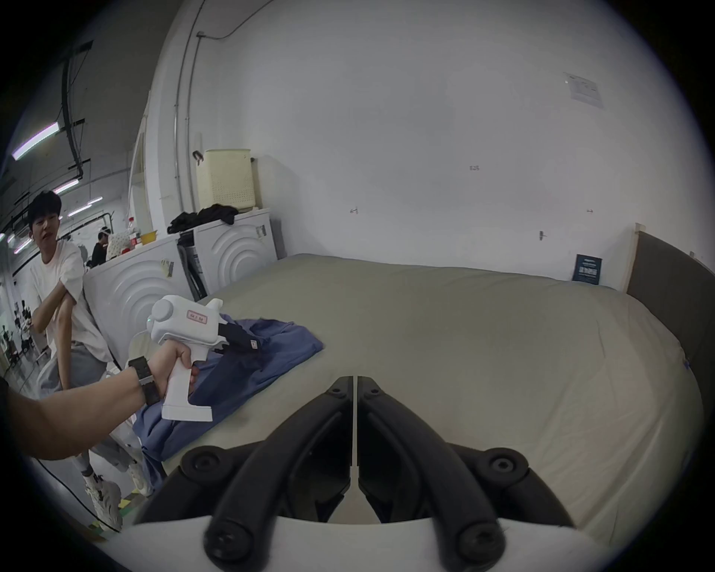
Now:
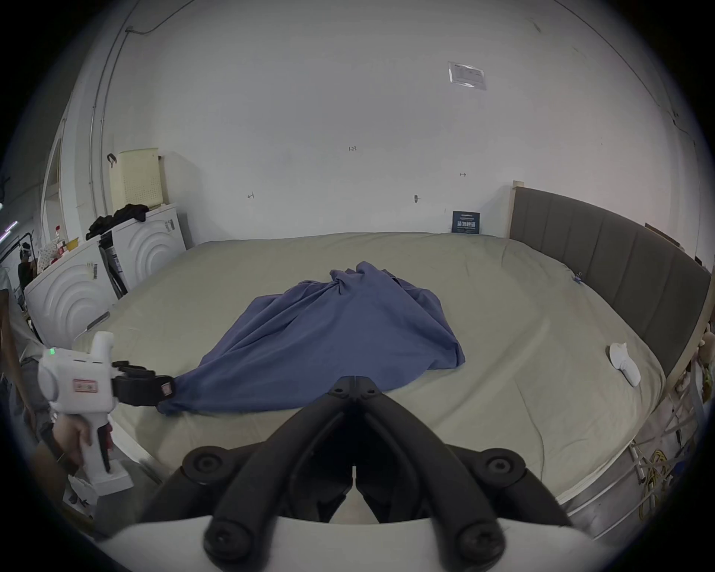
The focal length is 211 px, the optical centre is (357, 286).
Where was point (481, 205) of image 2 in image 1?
[603, 249]
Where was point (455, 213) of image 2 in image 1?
[578, 257]
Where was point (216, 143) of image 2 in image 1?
[315, 150]
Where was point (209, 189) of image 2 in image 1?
[306, 199]
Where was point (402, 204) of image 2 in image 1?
[526, 241]
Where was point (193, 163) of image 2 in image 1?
[289, 169]
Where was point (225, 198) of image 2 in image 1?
[324, 210]
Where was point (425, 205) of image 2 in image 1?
[550, 244]
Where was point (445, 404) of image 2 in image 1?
out of view
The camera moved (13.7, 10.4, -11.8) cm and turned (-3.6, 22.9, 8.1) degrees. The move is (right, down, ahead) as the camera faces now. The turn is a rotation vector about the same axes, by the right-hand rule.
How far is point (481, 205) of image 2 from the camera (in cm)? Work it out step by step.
Same point in image 1: (603, 249)
Lens distortion: too large to triangulate
Depth by eye: about 105.4 cm
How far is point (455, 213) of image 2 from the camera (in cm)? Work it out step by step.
Same point in image 1: (578, 257)
Lens distortion: too large to triangulate
Depth by eye: about 110.0 cm
